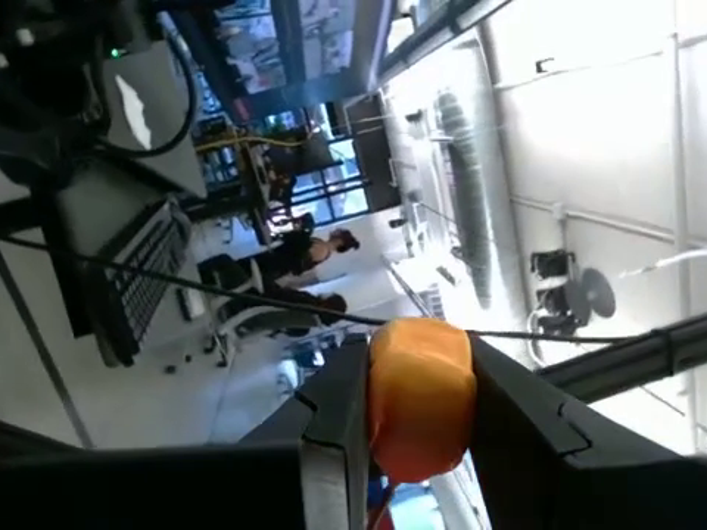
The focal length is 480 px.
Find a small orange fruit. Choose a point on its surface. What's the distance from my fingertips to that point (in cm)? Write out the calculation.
Where the fingertips would meet: at (416, 353), depth ≈ 11.0 cm
Small orange fruit: at (421, 398), depth ≈ 8.8 cm
Forward = object depth − fingertip depth = 8.8 − 11.0 = -2.2 cm
Right of the fingertips ≈ -0.1 cm
Down from the fingertips ≈ 0.5 cm
Distance = √(forward² + right² + down²) = √((-2.2)² + (-0.1)² + 0.5²) = 2.3 cm
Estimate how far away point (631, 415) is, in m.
3.463
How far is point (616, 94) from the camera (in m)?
2.873
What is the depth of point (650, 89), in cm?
260.8
